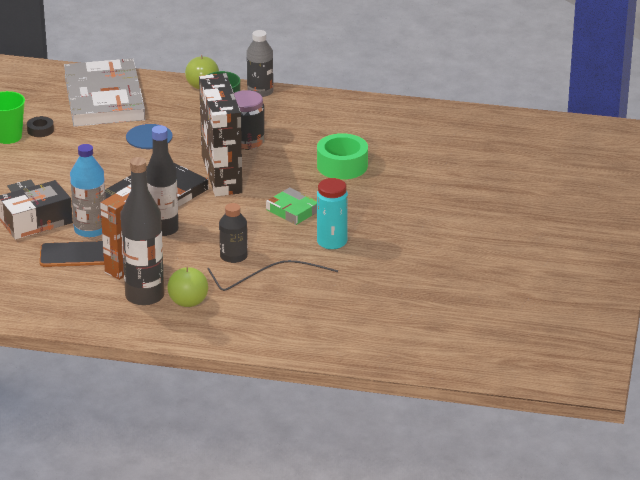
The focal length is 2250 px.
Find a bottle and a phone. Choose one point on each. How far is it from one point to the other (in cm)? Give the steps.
Bottle: pixel (142, 240), depth ~ 423.7 cm
Phone: pixel (71, 254), depth ~ 445.0 cm
Gap across the image ~ 16.0 cm
Depth gap = 445.0 - 423.7 = 21.3 cm
Distance = sqrt(gap across the image**2 + depth gap**2) = sqrt(16.0**2 + 21.3**2) = 26.6 cm
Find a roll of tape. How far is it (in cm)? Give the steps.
Pixel: (40, 126)
Opposite edges: (27, 126), (53, 126)
Apparent size = 53 - 27 = 26 px
Physical size ~ 5.6 cm
Depth = focal length * physical size / apparent size = 2250 * 5.6 / 26 = 484.6 cm
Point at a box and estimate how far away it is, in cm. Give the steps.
Pixel: (292, 206)
Opposite edges: (274, 196), (311, 215)
Apparent size = sqrt((311 - 274)**2 + (215 - 196)**2) = 42 px
Physical size ~ 8.9 cm
Depth = focal length * physical size / apparent size = 2250 * 8.9 / 42 = 476.8 cm
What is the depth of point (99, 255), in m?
4.447
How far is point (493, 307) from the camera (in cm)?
431.4
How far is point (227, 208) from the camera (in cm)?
439.7
